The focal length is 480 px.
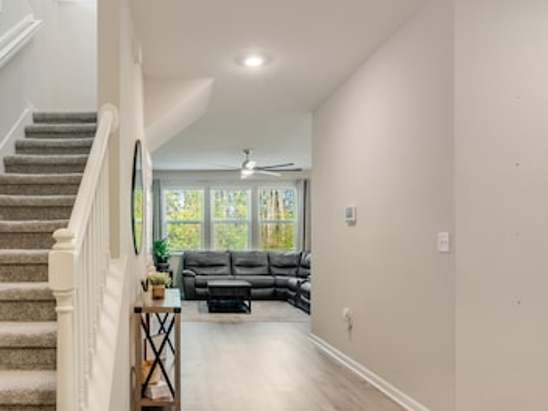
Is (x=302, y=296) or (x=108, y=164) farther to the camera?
(x=302, y=296)

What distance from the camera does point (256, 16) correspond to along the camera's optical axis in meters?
3.24

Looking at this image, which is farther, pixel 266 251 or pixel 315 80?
pixel 266 251

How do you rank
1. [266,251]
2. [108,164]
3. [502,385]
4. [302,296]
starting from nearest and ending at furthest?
[108,164], [502,385], [302,296], [266,251]

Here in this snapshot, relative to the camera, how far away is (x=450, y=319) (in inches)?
111

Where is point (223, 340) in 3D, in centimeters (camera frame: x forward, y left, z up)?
(532, 60, -154)

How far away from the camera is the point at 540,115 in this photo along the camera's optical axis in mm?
2923

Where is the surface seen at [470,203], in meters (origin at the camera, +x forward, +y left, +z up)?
(2.83, -1.07, 0.00)

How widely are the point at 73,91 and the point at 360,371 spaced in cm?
387

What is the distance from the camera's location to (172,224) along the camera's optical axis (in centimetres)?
997

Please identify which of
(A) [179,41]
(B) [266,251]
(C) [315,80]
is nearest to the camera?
(A) [179,41]

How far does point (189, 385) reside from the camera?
3.59 meters

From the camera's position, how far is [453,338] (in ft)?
9.12

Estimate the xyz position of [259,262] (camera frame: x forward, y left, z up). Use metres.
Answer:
(9.51, 0.34, -1.15)

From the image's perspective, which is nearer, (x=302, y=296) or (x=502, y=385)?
(x=502, y=385)

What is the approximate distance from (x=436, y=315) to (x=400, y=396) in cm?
76

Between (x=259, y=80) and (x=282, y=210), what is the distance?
19.9 feet

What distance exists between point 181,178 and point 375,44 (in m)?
6.84

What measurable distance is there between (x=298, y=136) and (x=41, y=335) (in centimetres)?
540

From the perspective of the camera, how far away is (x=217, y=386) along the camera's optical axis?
11.8ft

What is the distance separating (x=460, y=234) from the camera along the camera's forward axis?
2810mm

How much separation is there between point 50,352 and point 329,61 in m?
3.15

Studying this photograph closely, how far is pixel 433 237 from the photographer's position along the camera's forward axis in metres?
3.02
